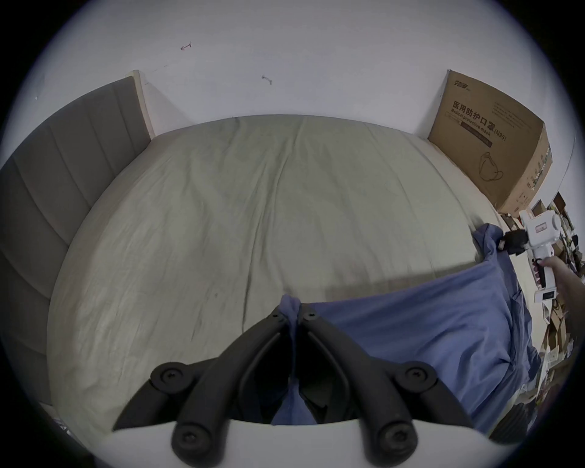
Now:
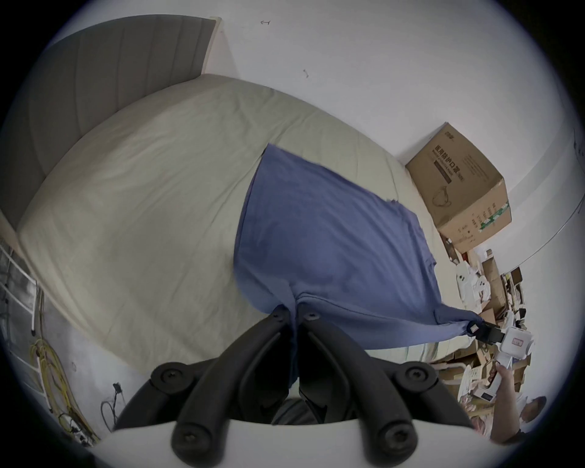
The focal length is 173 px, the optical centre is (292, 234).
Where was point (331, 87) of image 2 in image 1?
[305, 82]
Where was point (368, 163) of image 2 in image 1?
[407, 169]
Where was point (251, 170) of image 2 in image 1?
hidden
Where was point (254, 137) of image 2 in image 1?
[224, 243]
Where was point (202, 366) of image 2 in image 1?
on the gripper
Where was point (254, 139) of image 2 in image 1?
[225, 249]
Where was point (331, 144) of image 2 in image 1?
[351, 168]
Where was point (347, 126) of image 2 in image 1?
[349, 123]
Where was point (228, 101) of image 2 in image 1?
[176, 171]
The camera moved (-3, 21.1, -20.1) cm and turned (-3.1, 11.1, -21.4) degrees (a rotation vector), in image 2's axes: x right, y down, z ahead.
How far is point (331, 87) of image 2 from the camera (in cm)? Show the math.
Match in image 1: (305, 82)
Lens distortion: too large to triangulate
Estimated depth ≈ 73.2 cm
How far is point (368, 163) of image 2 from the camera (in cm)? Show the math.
Match in image 1: (407, 169)
Lens distortion: too large to triangulate
Estimated depth ≈ 65.0 cm
